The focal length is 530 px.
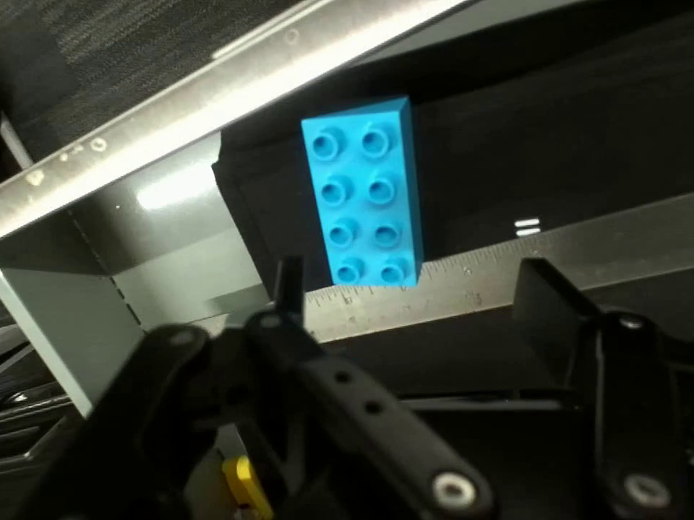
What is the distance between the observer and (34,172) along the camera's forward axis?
18.8cm

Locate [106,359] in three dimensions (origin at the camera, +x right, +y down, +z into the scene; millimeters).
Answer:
(-126, 52, 272)

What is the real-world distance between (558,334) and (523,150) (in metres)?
0.068

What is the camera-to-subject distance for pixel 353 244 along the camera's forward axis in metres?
0.186

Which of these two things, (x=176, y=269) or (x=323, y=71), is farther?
(x=176, y=269)

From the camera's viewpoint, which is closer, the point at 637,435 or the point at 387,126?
the point at 637,435

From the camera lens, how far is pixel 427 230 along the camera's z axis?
7.84 inches

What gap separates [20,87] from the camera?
1.259 meters

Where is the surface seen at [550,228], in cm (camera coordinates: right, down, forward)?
(7.1, -1.1, 18.9)

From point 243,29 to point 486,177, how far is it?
1031 millimetres

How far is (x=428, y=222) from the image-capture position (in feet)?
0.650

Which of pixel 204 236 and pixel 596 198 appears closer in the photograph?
pixel 596 198

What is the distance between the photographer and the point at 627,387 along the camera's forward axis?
0.094 metres

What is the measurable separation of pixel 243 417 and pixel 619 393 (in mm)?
75

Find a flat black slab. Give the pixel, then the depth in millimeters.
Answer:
(505,145), 181 millimeters

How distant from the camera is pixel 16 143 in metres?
1.314

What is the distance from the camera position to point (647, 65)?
16.4cm

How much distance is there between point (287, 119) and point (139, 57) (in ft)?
3.709
